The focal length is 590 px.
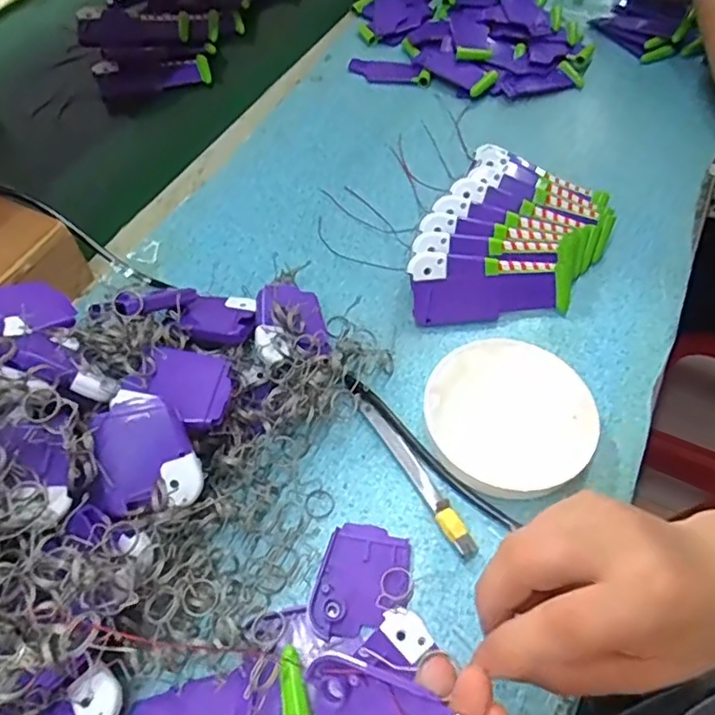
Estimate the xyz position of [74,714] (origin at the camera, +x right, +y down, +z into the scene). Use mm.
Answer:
(-135, 170, 281)

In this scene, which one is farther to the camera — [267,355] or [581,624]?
[267,355]

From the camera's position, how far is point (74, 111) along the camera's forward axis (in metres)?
0.629

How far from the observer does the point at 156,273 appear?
1.549ft

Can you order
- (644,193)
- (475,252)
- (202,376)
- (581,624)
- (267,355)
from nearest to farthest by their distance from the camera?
(581,624)
(202,376)
(267,355)
(475,252)
(644,193)

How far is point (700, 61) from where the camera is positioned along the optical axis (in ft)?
2.072

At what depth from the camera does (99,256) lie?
1.550 ft

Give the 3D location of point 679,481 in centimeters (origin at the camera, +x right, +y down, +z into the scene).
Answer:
(56.4, 21.8, 103.7)

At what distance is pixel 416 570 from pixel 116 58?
0.605 m

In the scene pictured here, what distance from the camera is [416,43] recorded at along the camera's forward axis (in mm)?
645

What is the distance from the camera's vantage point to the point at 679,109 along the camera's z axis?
1.935ft

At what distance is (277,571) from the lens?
1.128ft

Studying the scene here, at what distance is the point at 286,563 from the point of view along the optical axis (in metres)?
0.347

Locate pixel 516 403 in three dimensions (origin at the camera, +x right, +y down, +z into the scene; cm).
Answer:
(10.4, 3.0, 38.7)

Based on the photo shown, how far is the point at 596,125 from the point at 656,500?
2.570ft

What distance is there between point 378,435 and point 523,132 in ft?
1.158

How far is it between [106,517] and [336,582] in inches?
5.10

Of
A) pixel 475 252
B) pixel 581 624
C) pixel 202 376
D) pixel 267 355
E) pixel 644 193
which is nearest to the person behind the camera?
pixel 581 624

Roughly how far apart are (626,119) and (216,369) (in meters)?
0.486

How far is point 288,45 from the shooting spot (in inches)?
29.53

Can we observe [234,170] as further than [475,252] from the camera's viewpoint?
Yes

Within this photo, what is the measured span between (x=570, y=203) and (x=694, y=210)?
0.127 metres

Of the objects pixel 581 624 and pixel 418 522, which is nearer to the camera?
pixel 581 624
